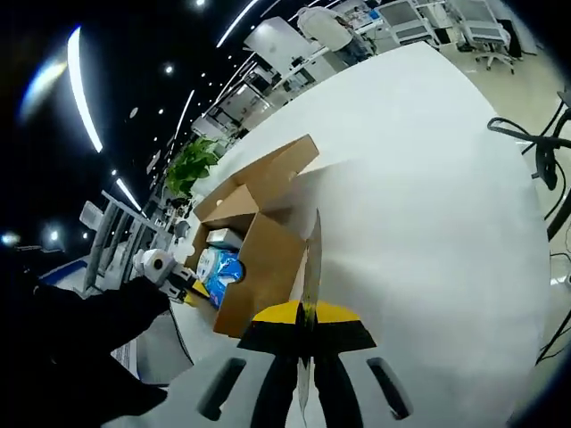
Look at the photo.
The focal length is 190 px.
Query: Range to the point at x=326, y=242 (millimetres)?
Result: 257
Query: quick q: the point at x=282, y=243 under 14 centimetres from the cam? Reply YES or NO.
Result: NO
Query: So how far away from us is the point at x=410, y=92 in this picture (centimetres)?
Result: 28.0
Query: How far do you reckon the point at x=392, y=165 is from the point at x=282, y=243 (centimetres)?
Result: 18.6
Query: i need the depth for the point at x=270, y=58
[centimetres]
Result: 403.6
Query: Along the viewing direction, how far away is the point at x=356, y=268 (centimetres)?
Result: 20.3
